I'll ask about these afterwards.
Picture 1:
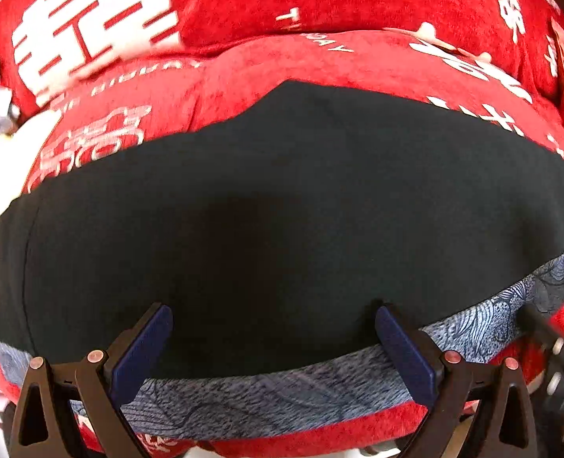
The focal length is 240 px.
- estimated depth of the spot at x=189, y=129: 21 centimetres
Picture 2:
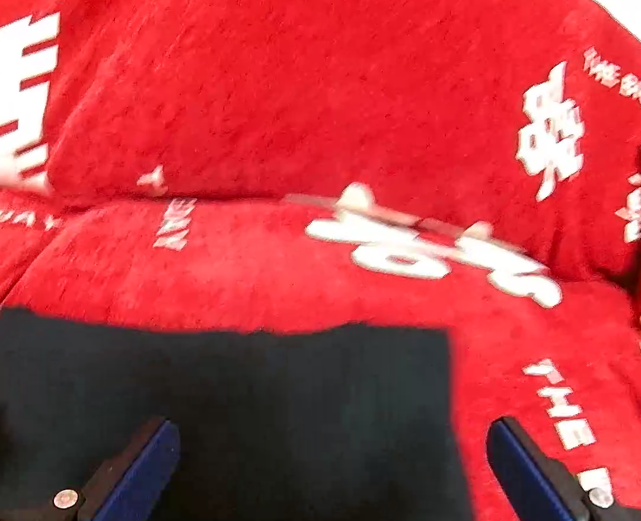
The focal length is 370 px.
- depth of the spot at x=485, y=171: 45 centimetres
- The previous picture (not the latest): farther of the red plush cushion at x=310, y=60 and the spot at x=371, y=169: the red plush cushion at x=310, y=60
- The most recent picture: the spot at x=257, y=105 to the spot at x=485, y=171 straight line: 30 centimetres
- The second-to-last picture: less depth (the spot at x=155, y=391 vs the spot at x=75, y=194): the spot at x=155, y=391
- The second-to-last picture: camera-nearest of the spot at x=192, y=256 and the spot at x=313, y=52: the spot at x=192, y=256
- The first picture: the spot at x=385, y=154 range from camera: 13 centimetres
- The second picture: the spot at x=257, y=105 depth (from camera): 39 centimetres
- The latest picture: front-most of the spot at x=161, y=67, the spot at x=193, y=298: the spot at x=193, y=298
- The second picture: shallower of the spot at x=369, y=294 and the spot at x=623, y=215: the spot at x=369, y=294
